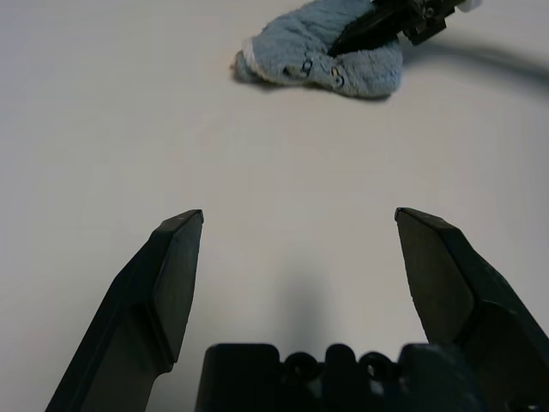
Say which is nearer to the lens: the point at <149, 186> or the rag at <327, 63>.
The point at <149, 186>
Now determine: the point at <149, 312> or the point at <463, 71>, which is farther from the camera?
The point at <463, 71>
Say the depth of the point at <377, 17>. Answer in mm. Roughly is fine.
Approx. 291 millimetres
